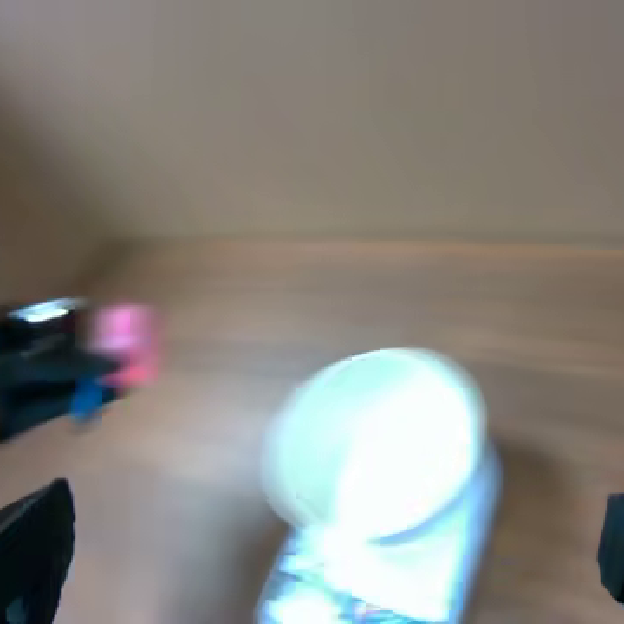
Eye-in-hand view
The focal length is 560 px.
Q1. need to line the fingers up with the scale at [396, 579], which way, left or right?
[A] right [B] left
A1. [A] right

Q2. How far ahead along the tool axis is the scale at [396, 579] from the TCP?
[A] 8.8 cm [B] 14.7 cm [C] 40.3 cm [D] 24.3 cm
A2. [D] 24.3 cm

